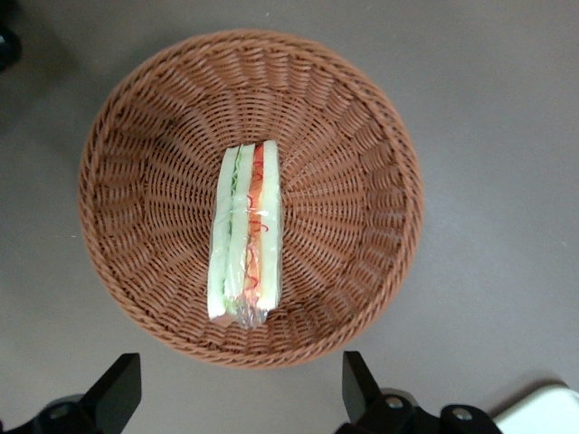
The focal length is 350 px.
> What distance is there between the spot at pixel (527, 237) and the spot at pixel (73, 61) in centimetres? Roughly is fine. Spell it out.
forty-eight centimetres
> Is the spot at pixel (73, 61) nearer to the camera than the spot at pixel (113, 314), or the other way round?
the spot at pixel (73, 61)
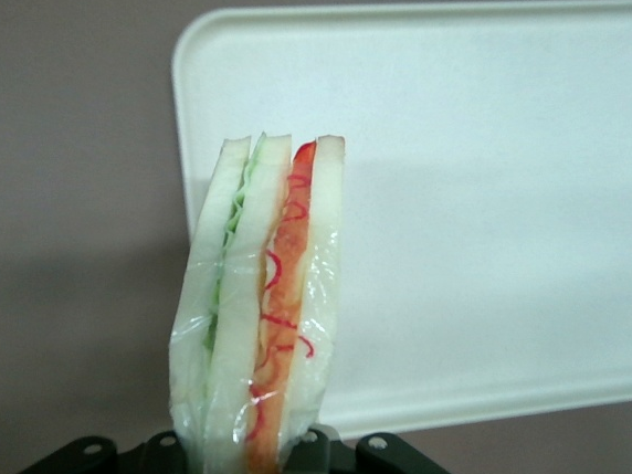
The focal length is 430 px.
> What distance is there between the spot at pixel (527, 263) and the spot at pixel (244, 191) in centimetres? Roughly is fine. Spell it out.
twenty-three centimetres
> Is the spot at pixel (557, 170) nearer to the camera than the spot at pixel (244, 191), or the other way round?
the spot at pixel (244, 191)
